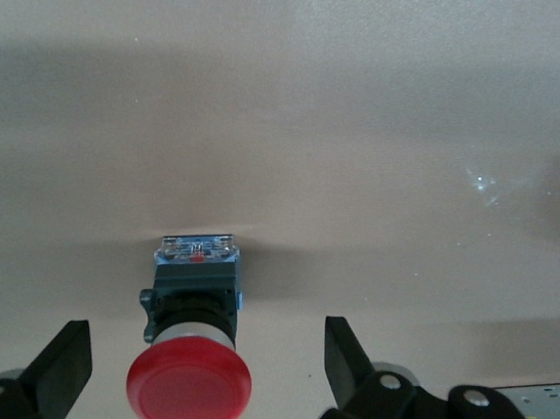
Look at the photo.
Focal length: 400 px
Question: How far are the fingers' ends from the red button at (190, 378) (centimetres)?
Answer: 4.6 cm, roughly.

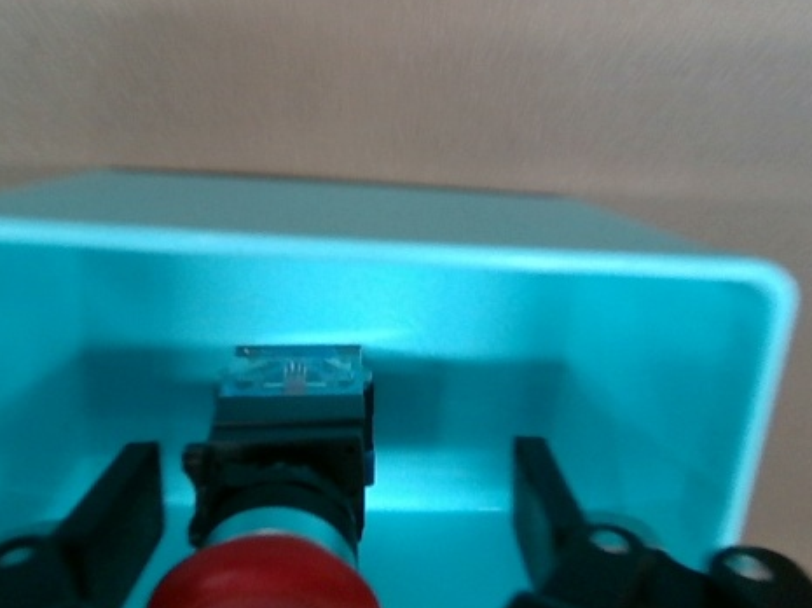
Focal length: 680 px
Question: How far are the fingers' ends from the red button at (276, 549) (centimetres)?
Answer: 6.0 cm, roughly.

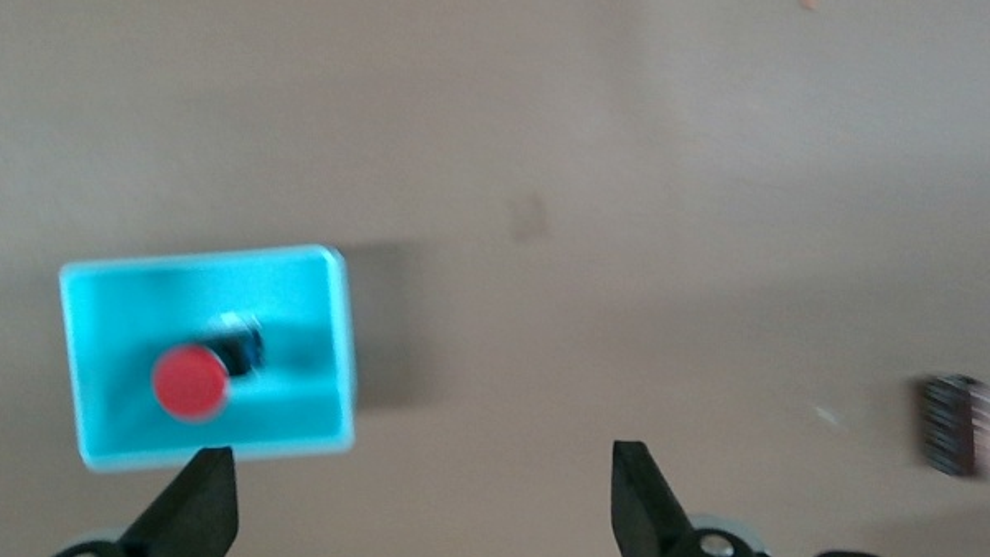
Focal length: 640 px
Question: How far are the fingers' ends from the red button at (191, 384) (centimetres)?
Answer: 21.5 cm, roughly.

